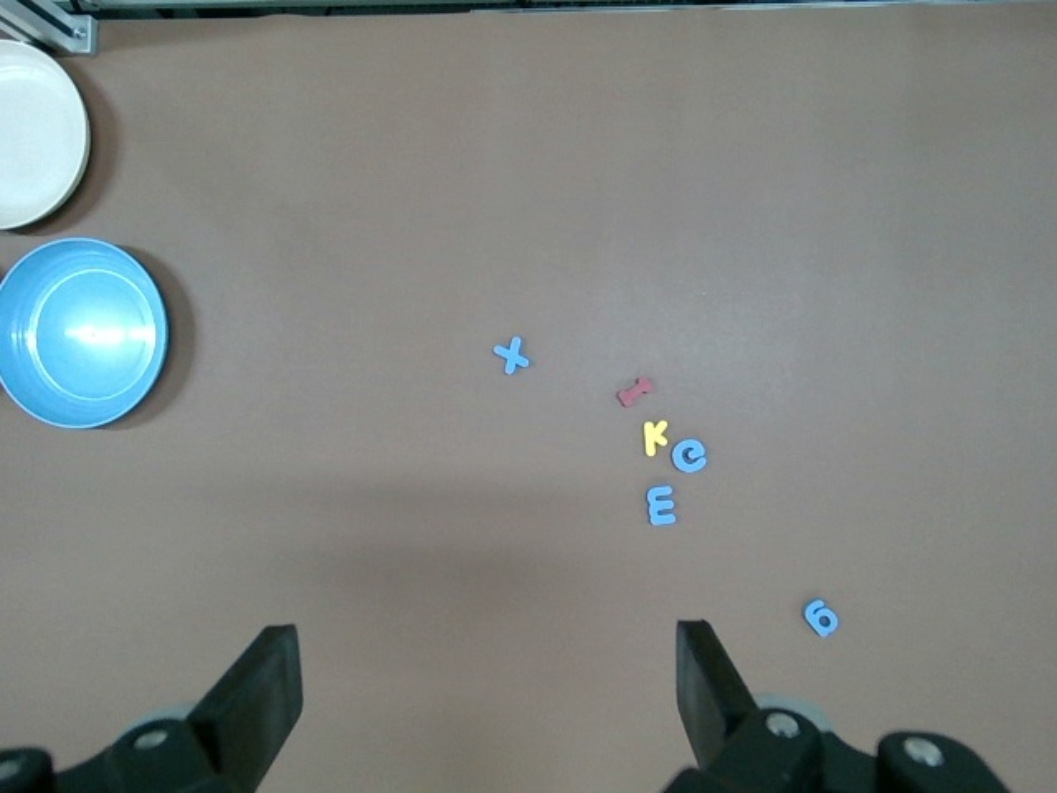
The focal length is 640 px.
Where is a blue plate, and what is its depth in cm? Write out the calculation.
Pixel: (83, 313)
Edge pixels: (84, 238), (84, 427)
Span in pixels = 427 - 238 = 189 px
Physical span ≈ 19.4 cm
Distance from the camera = focal length * physical span / span in pixels = 640 * 19.4 / 189 = 65.7 cm
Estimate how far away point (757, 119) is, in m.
0.606
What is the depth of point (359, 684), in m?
0.651
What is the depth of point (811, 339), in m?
0.604
